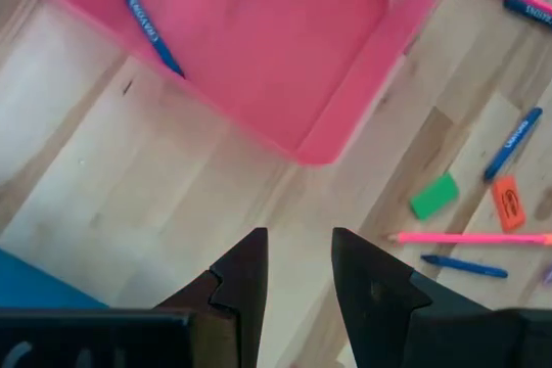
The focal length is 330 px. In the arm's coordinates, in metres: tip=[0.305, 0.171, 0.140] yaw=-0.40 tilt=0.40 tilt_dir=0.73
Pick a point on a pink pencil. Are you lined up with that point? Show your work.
Pink pencil: pixel (549, 239)
Going straight down, the gripper lands at: (253, 214)
Gap right in the picture ≈ 0.275 m
Gap up in the picture ≈ -0.027 m
Picture right, in the arm's axes = (cos(yaw), sin(yaw)) = (cos(-0.40), sin(-0.40)) = (0.921, -0.389)
Picture up, in the arm's axes = (-sin(yaw), cos(yaw)) = (0.389, 0.921)
Move = gap right * picture right + gap up * picture up = 0.275 * (0.921, -0.389) + (-0.027) * (0.389, 0.921) = (0.243, -0.132) m
New position = tip + move = (0.305, 0.171) + (0.243, -0.132) = (0.548, 0.039) m
Distance to move = sqrt(0.243^2 + (-0.132)^2) = 0.277 m
Lined up (within 0.02 m)? 0.277 >= 0.02, so no
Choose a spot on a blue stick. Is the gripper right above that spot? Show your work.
Blue stick: pixel (531, 119)
Going straight down, the gripper lands at: (253, 214)
Gap right in the picture ≈ 0.254 m
Gap up in the picture ≈ 0.085 m
Picture right, in the arm's axes = (cos(yaw), sin(yaw)) = (cos(-0.40), sin(-0.40)) = (0.921, -0.389)
Picture up, in the arm's axes = (-sin(yaw), cos(yaw)) = (0.389, 0.921)
Move = gap right * picture right + gap up * picture up = 0.254 * (0.921, -0.389) + 0.085 * (0.389, 0.921) = (0.267, -0.021) m
New position = tip + move = (0.305, 0.171) + (0.267, -0.021) = (0.572, 0.150) m
Distance to move = sqrt(0.267^2 + (-0.021)^2) = 0.268 m
Lined up (within 0.02 m)? 0.268 >= 0.02, so no
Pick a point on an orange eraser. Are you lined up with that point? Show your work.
Orange eraser: pixel (503, 189)
Going straight down, the gripper lands at: (253, 214)
Gap right in the picture ≈ 0.224 m
Gap up in the picture ≈ 0.020 m
Picture right, in the arm's axes = (cos(yaw), sin(yaw)) = (cos(-0.40), sin(-0.40)) = (0.921, -0.389)
Picture up, in the arm's axes = (-sin(yaw), cos(yaw)) = (0.389, 0.921)
Move = gap right * picture right + gap up * picture up = 0.224 * (0.921, -0.389) + 0.020 * (0.389, 0.921) = (0.214, -0.069) m
New position = tip + move = (0.305, 0.171) + (0.214, -0.069) = (0.519, 0.102) m
Distance to move = sqrt(0.214^2 + (-0.069)^2) = 0.225 m
Lined up (within 0.02 m)? 0.225 >= 0.02, so no
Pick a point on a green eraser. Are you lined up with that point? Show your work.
Green eraser: pixel (440, 193)
Going straight down, the gripper lands at: (253, 214)
Gap right in the picture ≈ 0.162 m
Gap up in the picture ≈ 0.017 m
Picture right, in the arm's axes = (cos(yaw), sin(yaw)) = (cos(-0.40), sin(-0.40)) = (0.921, -0.389)
Picture up, in the arm's axes = (-sin(yaw), cos(yaw)) = (0.389, 0.921)
Move = gap right * picture right + gap up * picture up = 0.162 * (0.921, -0.389) + 0.017 * (0.389, 0.921) = (0.156, -0.047) m
New position = tip + move = (0.305, 0.171) + (0.156, -0.047) = (0.461, 0.124) m
Distance to move = sqrt(0.156^2 + (-0.047)^2) = 0.163 m
Lined up (within 0.02 m)? 0.163 >= 0.02, so no
